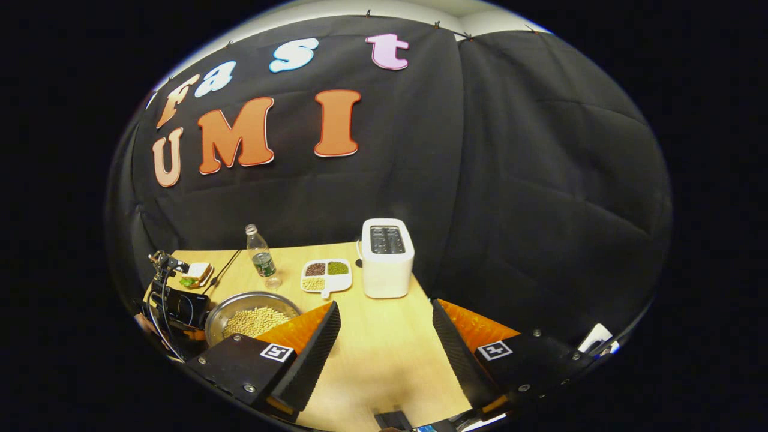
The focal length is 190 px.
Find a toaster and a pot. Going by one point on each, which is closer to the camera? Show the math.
Toaster: pixel (387, 258), depth ≈ 40.8 cm
Pot: pixel (252, 318), depth ≈ 31.8 cm
Comparison: 31.8 < 40.8
Closer to the camera: pot
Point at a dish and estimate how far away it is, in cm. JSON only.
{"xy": [327, 276], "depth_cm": 53.9}
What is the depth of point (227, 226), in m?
0.614
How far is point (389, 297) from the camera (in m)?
0.466
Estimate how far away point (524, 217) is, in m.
0.510
